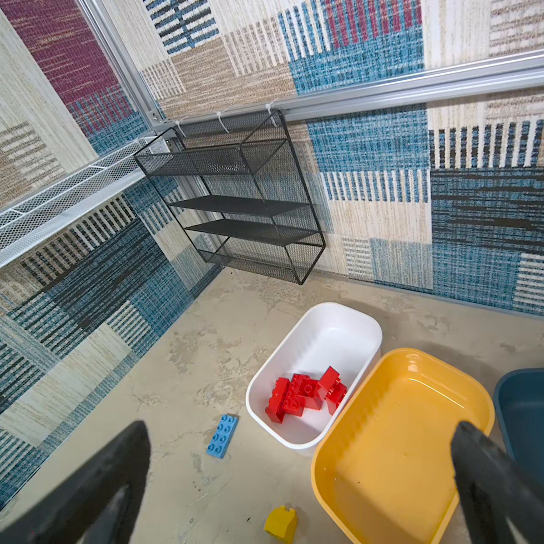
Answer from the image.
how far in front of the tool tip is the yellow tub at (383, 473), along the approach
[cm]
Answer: 20.0 centimetres
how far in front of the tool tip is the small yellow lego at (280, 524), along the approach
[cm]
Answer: 15.5 centimetres
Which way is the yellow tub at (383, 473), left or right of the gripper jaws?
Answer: right
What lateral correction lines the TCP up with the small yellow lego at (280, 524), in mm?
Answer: left by 25 millimetres
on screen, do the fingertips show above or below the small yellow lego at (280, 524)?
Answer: above
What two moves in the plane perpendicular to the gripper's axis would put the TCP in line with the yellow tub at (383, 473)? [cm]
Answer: right by 11.9 centimetres; down by 34.6 centimetres
